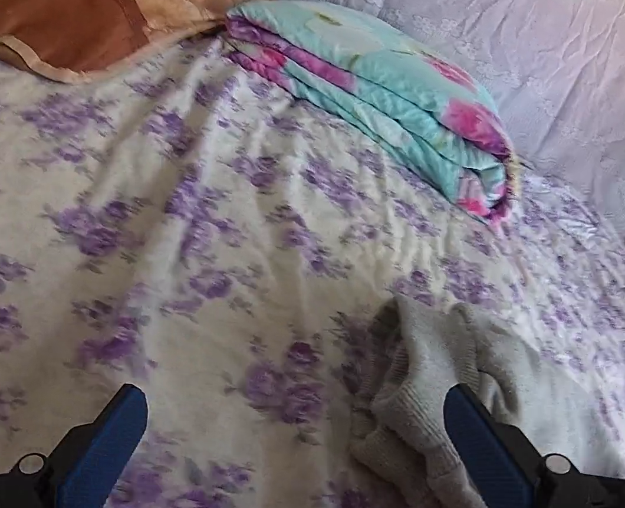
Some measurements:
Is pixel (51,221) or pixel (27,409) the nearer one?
Pixel (27,409).
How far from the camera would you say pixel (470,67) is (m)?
0.672 metres.
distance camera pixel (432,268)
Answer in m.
0.307 metres.
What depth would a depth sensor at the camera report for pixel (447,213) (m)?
0.401 metres.
